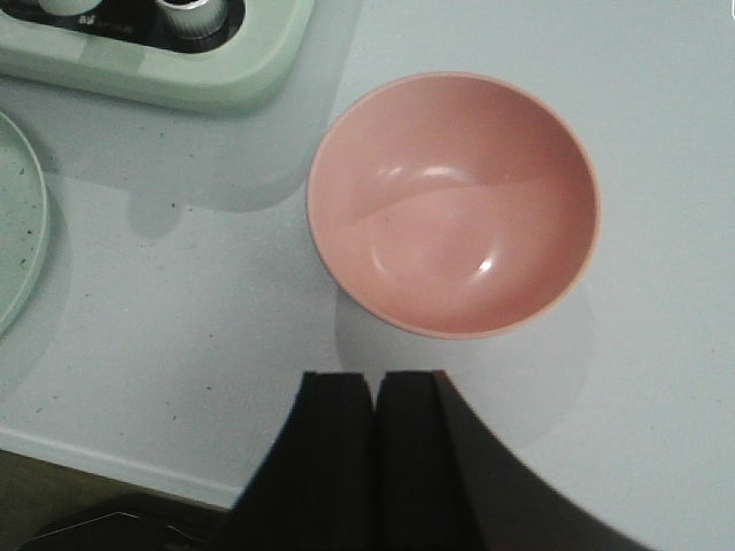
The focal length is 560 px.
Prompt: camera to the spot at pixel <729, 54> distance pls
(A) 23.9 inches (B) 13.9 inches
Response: (B)

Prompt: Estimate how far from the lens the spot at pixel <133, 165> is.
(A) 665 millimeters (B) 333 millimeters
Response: (B)

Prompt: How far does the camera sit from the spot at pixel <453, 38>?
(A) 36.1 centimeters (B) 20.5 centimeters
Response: (A)

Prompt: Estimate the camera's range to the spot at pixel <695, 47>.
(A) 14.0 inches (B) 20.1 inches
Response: (A)

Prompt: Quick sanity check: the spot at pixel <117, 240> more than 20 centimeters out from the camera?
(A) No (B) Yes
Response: (B)

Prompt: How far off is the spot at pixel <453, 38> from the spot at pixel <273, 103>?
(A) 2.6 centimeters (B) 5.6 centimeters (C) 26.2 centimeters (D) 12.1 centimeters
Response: (D)

